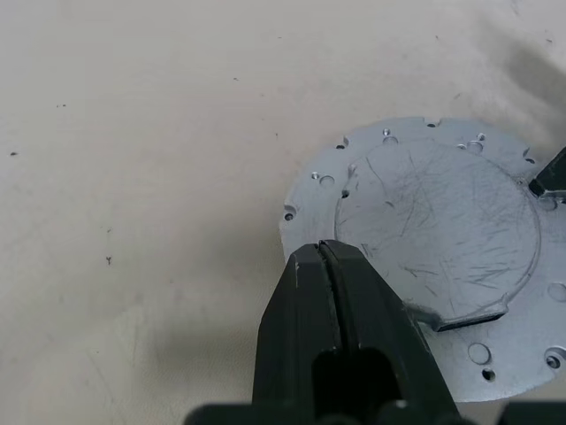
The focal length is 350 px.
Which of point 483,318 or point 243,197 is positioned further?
point 243,197

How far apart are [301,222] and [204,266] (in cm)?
3.7

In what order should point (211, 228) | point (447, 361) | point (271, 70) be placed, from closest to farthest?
point (447, 361) → point (211, 228) → point (271, 70)

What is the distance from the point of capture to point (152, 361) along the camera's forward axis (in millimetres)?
106

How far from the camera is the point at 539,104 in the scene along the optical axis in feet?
0.61

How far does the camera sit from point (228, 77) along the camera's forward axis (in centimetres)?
16.1

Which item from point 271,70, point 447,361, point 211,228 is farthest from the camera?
point 271,70

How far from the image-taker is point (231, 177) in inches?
5.44

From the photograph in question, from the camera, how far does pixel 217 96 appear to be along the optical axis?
0.506 feet

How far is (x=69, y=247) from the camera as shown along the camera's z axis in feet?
0.38

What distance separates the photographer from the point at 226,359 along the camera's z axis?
0.11 m

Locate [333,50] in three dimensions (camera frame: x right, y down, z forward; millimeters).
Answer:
(25, -86, 180)

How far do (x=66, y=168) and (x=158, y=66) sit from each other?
0.201 feet

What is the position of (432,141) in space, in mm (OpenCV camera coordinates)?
(55, -28, 130)

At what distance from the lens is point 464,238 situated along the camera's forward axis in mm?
108

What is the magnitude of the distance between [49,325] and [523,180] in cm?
16.2

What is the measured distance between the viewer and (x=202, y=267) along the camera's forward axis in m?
0.12

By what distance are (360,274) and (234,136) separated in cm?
9.1

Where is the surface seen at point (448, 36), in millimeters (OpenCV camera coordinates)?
(94, -103, 198)

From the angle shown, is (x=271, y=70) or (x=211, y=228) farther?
(x=271, y=70)

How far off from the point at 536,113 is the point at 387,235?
0.14 meters

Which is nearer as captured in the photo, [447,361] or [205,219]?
[447,361]

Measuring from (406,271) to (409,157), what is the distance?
1.75 inches
